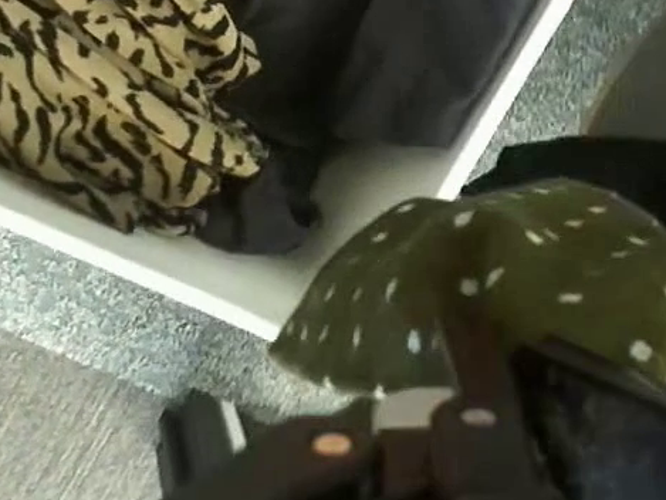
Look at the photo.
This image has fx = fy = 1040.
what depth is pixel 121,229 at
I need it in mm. About 381 mm.
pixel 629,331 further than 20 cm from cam Nope.
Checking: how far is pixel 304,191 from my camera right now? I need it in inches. About 17.2 in.
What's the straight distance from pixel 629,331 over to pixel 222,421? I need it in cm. About 113.2 cm.
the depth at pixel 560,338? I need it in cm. About 16.0 cm.
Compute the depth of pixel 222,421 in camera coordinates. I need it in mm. About 1260 mm.
